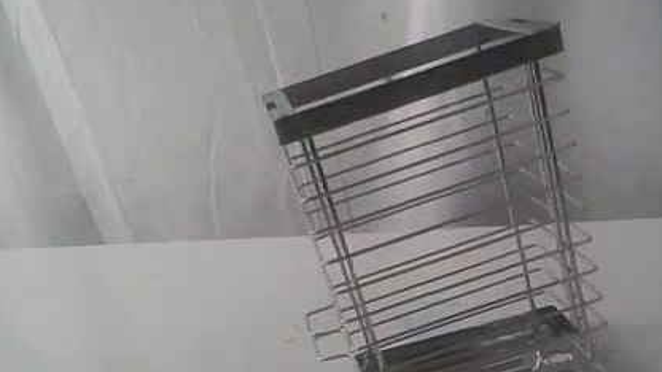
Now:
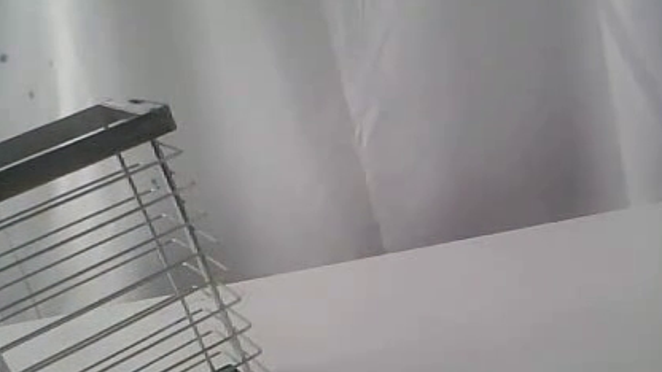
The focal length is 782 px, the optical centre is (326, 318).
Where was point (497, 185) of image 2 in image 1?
out of view
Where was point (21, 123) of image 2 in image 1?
[371, 44]
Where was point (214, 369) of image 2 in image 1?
[534, 308]
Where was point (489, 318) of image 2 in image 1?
out of view
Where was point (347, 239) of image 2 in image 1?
out of view
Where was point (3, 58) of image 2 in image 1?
out of view
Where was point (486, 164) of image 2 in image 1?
out of view
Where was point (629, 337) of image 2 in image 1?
out of view
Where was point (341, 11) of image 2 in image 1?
out of view
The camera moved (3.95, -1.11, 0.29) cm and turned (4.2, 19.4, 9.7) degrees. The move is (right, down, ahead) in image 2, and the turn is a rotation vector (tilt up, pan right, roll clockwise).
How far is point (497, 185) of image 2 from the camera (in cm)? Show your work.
Match in image 1: out of view, so can't triangulate
Depth ~ 85.8 cm
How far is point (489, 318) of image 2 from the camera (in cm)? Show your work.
Match in image 1: out of view, so can't triangulate
Depth ~ 63.1 cm
